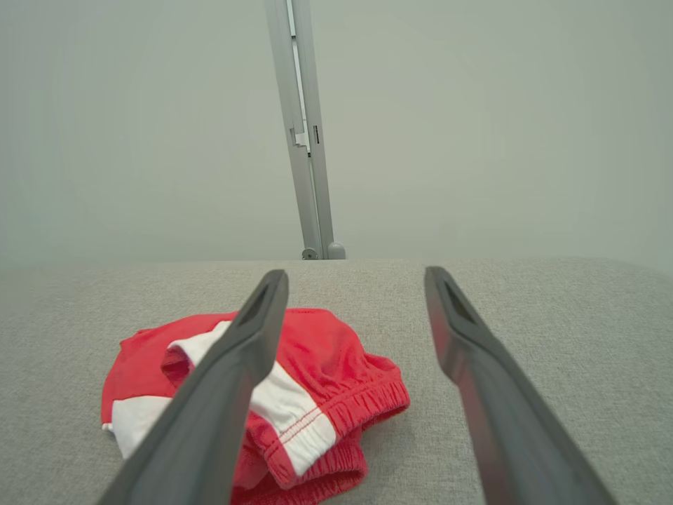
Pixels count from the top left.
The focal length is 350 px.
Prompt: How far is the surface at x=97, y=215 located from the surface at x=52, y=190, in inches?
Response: roughly 4.9 inches

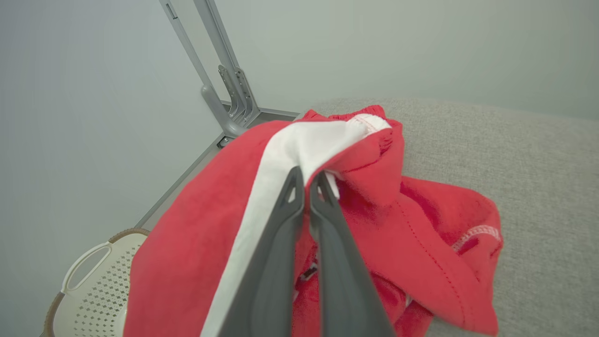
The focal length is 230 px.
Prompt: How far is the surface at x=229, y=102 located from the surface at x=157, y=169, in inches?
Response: roughly 13.1 inches

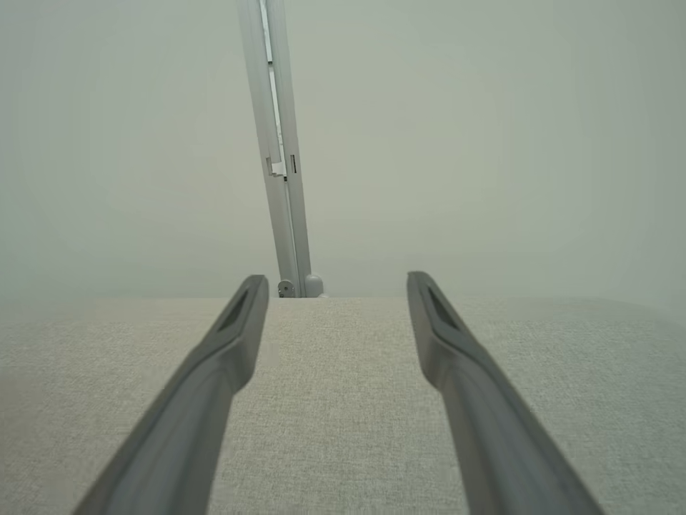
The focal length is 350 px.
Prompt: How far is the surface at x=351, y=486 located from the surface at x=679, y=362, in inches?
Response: roughly 12.5 inches

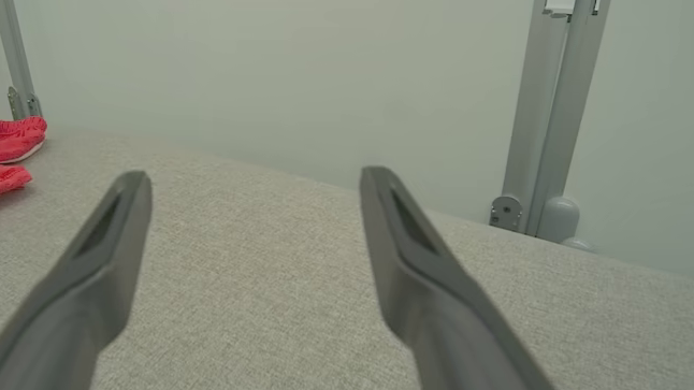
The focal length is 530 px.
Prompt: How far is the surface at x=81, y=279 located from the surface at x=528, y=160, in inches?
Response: roughly 27.0 inches

